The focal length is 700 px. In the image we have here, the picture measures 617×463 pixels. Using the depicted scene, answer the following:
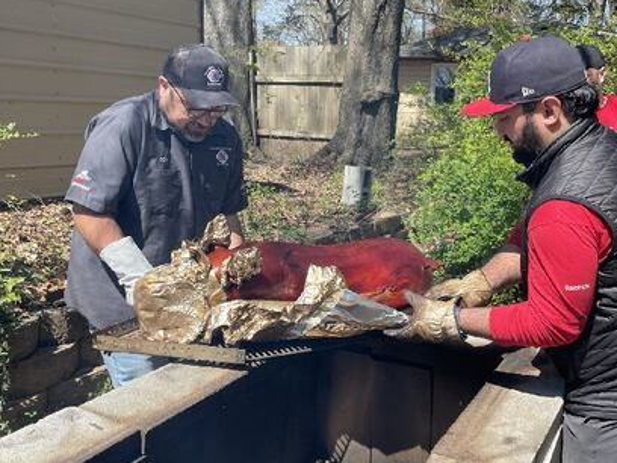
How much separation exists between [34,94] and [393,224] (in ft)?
11.7

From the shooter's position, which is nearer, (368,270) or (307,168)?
(368,270)

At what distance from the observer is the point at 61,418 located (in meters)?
2.43

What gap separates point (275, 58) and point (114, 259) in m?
10.9

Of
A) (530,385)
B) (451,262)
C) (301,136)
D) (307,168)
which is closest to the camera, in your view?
(530,385)

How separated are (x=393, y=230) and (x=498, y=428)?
461 centimetres

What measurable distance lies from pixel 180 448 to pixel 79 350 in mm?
1906

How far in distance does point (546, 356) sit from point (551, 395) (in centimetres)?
37

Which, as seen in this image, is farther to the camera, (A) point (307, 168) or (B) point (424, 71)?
(B) point (424, 71)

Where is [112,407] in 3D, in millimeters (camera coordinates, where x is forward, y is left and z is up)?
(2546, 694, -627)

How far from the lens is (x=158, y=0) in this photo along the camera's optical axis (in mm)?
7768

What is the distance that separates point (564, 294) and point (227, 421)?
60.1 inches

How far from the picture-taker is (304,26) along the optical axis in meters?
37.0

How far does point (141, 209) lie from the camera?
3.31 meters

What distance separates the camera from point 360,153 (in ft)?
31.8

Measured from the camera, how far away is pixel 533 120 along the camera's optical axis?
240cm

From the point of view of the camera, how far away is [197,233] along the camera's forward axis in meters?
3.59

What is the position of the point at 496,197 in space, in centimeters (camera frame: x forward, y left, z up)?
(522, -142, 26)

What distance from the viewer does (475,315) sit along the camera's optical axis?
8.23 feet

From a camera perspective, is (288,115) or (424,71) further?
(424,71)

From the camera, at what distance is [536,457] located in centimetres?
224

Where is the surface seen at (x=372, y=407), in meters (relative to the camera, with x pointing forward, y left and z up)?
(3.50, -0.32, -0.88)

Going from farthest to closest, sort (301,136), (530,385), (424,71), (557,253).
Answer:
(424,71), (301,136), (530,385), (557,253)
